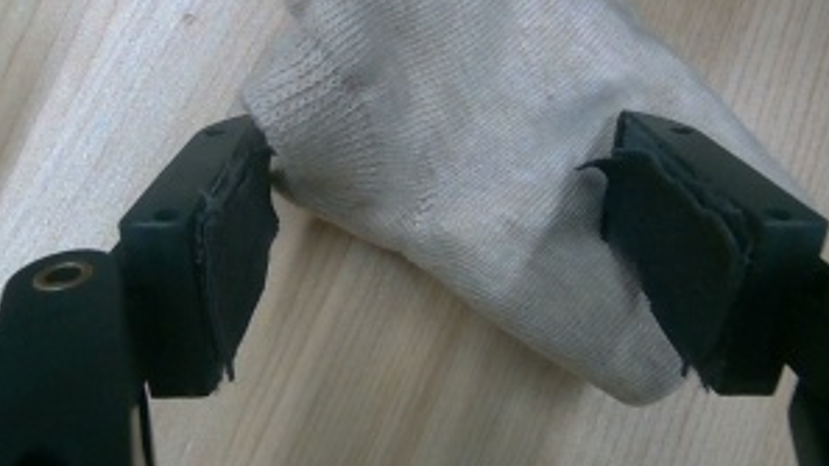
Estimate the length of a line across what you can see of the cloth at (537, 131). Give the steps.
True size ≈ 4.9 cm
Edge pixels: (417, 264), (637, 23)
Apparent size = √((637 - 417)² + (264 - 23)²) = 326 px
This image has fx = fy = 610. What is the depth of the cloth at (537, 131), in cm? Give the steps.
Depth = focal length × true size / apparent size = 610 × 4.9 / 326 = 9.2 cm
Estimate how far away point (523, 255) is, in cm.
8.6
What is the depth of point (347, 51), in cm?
8.0
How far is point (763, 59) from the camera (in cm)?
13.0
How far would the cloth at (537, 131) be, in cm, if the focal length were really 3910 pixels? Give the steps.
Depth = focal length × true size / apparent size = 3910 × 4.9 / 326 = 58.8 cm
